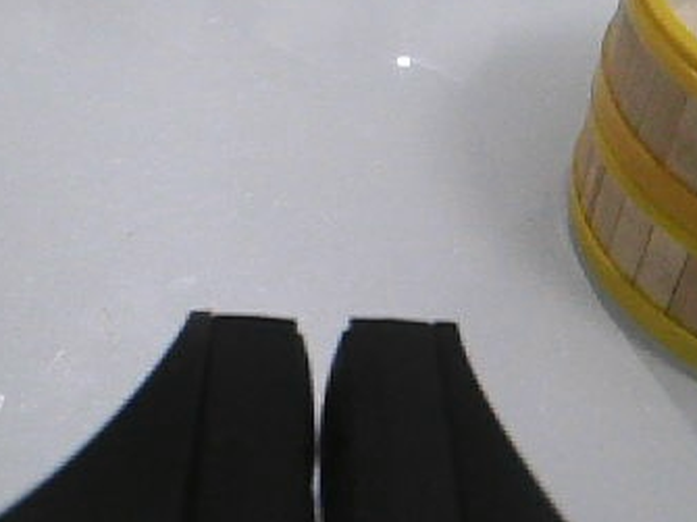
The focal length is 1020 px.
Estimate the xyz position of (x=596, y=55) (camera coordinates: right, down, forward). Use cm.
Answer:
(14.0, -11.6, 57.1)

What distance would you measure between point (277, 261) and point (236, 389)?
14.01 inches

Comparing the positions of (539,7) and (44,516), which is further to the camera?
(539,7)

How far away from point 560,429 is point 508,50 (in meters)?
0.249

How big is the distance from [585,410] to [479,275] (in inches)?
3.03

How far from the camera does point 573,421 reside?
1.324 feet

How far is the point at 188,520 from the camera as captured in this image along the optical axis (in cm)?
8.1

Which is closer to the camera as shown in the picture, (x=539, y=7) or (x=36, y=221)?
(x=36, y=221)

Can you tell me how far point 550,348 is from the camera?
42.7cm

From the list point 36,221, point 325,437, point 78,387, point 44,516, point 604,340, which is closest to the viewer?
point 44,516

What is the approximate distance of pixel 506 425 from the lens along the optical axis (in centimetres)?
39.8

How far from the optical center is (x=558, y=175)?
501 millimetres

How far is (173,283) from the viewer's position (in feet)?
1.453

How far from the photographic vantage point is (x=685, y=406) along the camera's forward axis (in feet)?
1.346

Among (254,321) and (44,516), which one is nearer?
(44,516)

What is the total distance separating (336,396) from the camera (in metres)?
0.104

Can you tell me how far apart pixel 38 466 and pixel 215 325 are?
0.296 m

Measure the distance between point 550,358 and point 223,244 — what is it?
0.150 metres

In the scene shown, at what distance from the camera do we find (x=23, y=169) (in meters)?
0.487

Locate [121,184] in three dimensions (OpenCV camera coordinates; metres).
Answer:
(-0.108, -0.037, 0.484)

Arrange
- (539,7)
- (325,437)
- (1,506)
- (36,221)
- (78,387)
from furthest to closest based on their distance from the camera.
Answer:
(539,7) → (36,221) → (78,387) → (1,506) → (325,437)

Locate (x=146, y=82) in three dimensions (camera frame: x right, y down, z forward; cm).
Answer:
(-10.8, -9.6, 53.8)

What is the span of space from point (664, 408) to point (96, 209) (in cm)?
26.0
